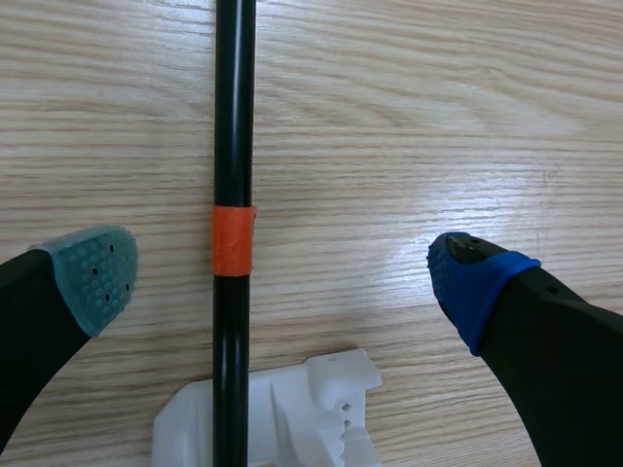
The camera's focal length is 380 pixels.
rod in frame: Yes
pixel column 526, row 303 depth: 7.8 cm
sensor-to-pixel column 536, row 79 distance: 17.6 cm
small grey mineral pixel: No small grey mineral visible
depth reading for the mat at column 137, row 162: Not in frame
white holder (x, y): column 293, row 413
